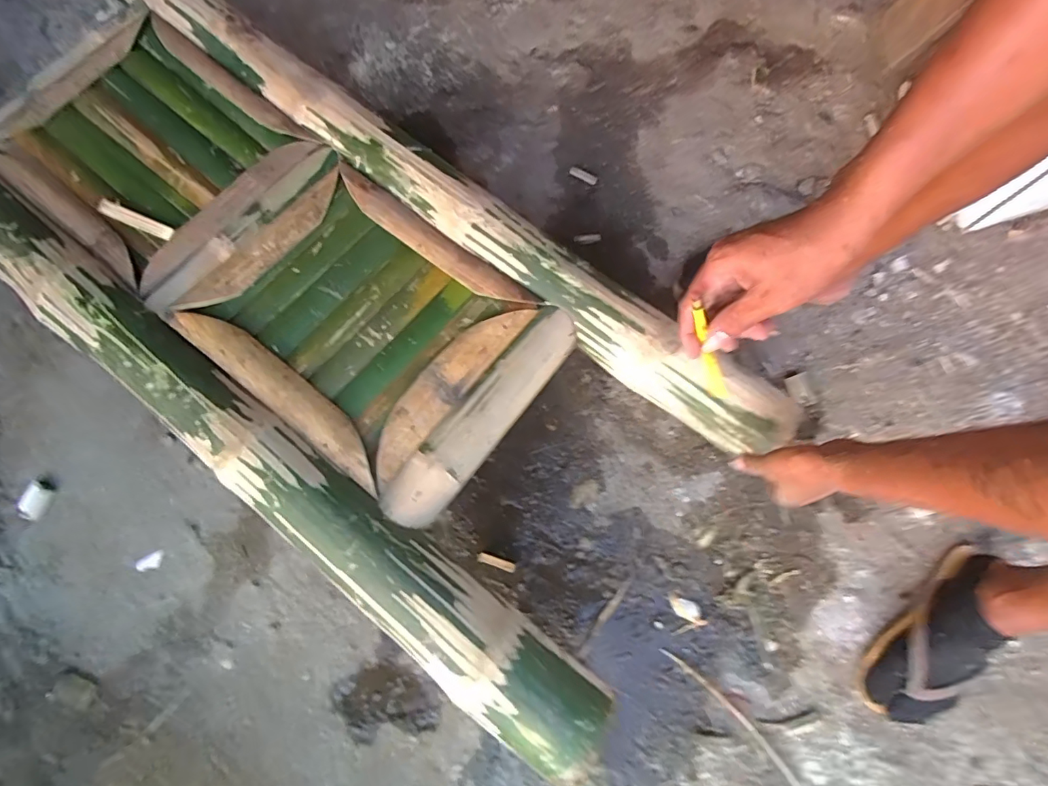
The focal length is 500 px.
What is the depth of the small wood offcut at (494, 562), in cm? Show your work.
Endpoints: (477, 555), (515, 569)
Physical size: about 5.6 cm
Size in pixels = sqrt((515 - 477)^2 + (569 - 555)^2) = 40 px
Depth = focal length * physical size / size in pixels = 500 * 5.6 / 40 = 70.0 cm
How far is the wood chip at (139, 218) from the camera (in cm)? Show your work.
Endpoints: (98, 203), (172, 236)
Physical size: about 10.8 cm
Size in pixels = sqrt((172 - 98)^2 + (236 - 203)^2) = 81 px
Depth = focal length * physical size / size in pixels = 500 * 10.8 / 81 = 66.7 cm
